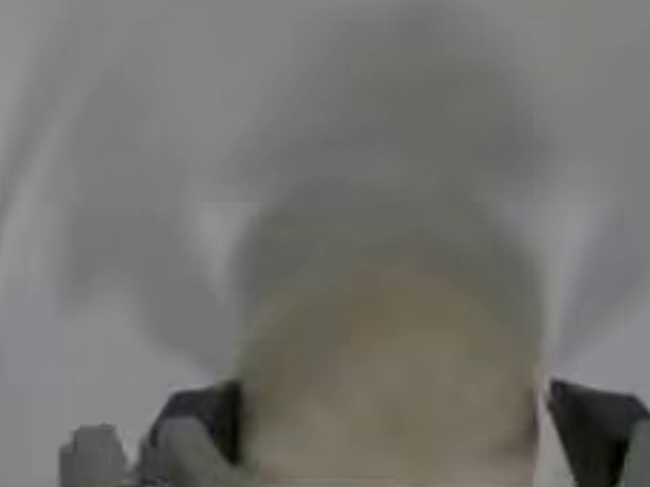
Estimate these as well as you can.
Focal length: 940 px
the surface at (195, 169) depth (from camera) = 230 mm.
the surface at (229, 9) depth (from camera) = 221 mm.
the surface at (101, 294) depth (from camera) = 230 mm.
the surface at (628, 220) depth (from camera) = 246 mm.
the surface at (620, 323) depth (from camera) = 248 mm.
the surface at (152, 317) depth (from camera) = 234 mm.
